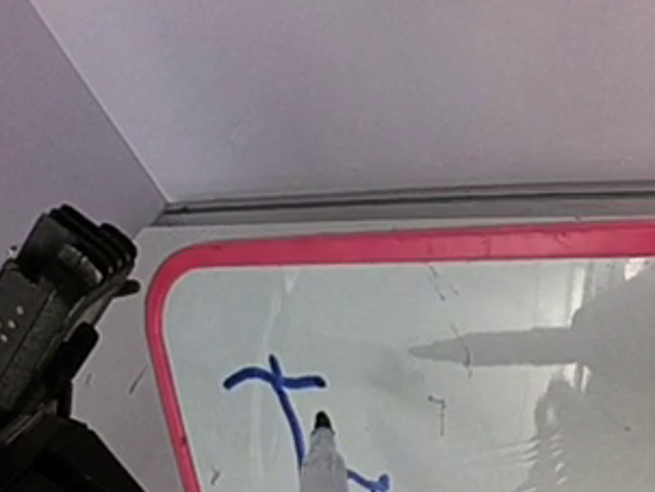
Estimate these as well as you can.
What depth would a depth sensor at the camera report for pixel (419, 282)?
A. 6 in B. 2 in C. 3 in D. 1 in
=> A
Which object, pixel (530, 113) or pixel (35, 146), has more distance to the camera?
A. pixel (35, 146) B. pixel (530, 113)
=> A
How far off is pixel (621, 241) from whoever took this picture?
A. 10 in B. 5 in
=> B
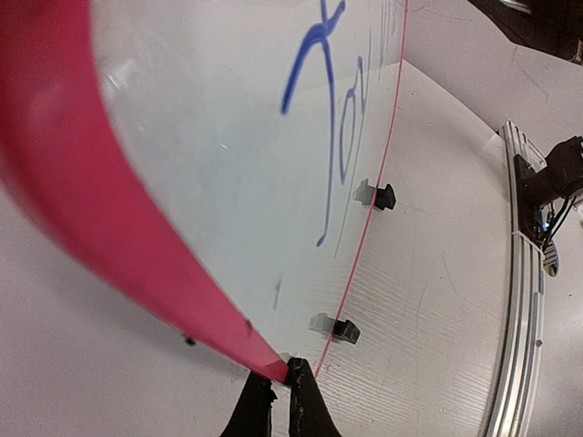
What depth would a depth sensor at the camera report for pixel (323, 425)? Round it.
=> 2 in
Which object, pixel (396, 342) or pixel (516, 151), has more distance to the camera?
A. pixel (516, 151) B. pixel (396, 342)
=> A
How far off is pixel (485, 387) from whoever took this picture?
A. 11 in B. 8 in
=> A
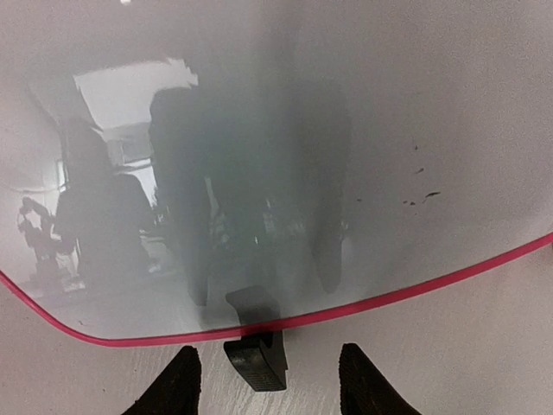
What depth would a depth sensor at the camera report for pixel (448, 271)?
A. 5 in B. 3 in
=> A
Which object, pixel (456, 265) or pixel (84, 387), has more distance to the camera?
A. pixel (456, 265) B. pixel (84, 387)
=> B
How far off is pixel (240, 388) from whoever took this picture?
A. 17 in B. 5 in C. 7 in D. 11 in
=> B
